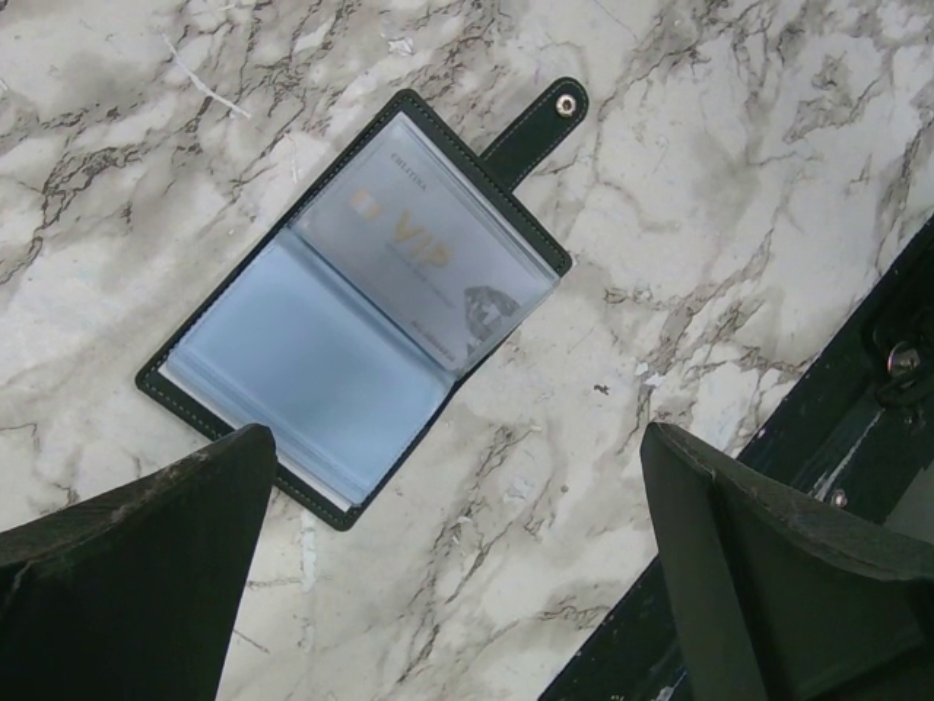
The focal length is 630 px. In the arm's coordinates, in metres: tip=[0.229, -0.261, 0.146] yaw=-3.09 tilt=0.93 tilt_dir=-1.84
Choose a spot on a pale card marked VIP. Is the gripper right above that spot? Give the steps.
Pale card marked VIP: at (429, 263)
Spot straight below the gripper: (358, 404)
Offset right in the picture ≈ 0.027 m
Offset up in the picture ≈ 0.058 m
Picture right, in the arm's axes = (cos(yaw), sin(yaw)) = (cos(-3.09), sin(-3.09)) = (-0.999, -0.052)
Picture up, in the arm's axes = (-sin(yaw), cos(yaw)) = (0.052, -0.999)
Move = offset right × picture right + offset up × picture up = 0.027 × (-0.999, -0.052) + 0.058 × (0.052, -0.999) = (-0.024, -0.059) m
Goal = tip + move = (0.229, -0.261) + (-0.024, -0.059) = (0.205, -0.320) m
Length of the move = √((-0.024)² + (-0.059)²) = 0.064 m
Lined up (within 0.02 m)? 0.064 ≥ 0.02, so no
